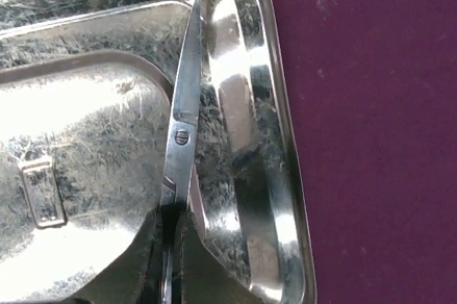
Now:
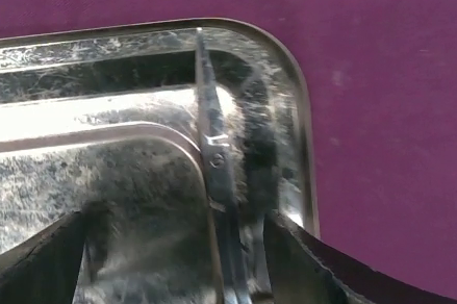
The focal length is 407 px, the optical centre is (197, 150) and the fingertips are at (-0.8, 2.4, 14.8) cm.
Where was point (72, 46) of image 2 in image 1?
out of view
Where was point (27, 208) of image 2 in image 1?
out of view
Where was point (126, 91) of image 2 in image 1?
[81, 17]
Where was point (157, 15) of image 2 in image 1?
out of view
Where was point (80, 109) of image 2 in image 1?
[37, 40]
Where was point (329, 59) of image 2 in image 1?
out of view
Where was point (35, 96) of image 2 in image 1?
out of view
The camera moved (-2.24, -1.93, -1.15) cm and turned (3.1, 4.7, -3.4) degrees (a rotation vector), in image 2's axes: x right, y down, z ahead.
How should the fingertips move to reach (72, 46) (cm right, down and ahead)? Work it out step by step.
Match in image 1: out of view, so can't triangulate
Estimated depth: about 14.6 cm
Right of the camera = (x - centre x) * depth / focal length = (72 - 197) * 14.6 / 407 = -4.5 cm
Down from the camera = (y - centre y) * depth / focal length = (46 - 150) * 14.6 / 407 = -3.7 cm
From the fingertips = (right, down, depth) - fingertips = (-4.5, -3.7, 14.6) - (-0.8, 2.4, 14.8) = (-3.7, -6.1, -0.2) cm
Is that point where the fingertips would close? no
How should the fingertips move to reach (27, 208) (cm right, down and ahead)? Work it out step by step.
Match in image 1: out of view, so can't triangulate
Estimated depth: about 15.2 cm
Right of the camera = (x - centre x) * depth / focal length = (27 - 197) * 15.2 / 407 = -6.3 cm
Down from the camera = (y - centre y) * depth / focal length = (208 - 150) * 15.2 / 407 = 2.2 cm
From the fingertips = (right, down, depth) - fingertips = (-6.3, 2.2, 15.2) - (-0.8, 2.4, 14.8) = (-5.5, -0.2, 0.4) cm
Is that point where the fingertips would close? no
